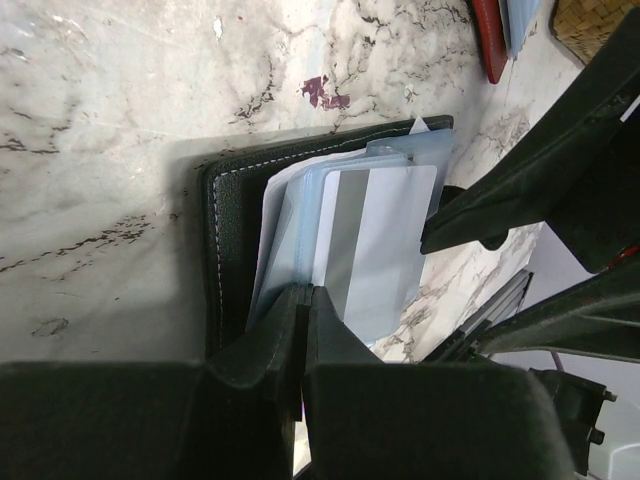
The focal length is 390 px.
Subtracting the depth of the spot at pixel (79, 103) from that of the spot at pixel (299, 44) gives 4 centimeters.
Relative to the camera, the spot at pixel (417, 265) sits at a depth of 19 centimeters.
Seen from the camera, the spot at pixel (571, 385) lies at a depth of 39 centimeters.
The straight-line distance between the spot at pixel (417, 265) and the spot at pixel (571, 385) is 31 centimeters.
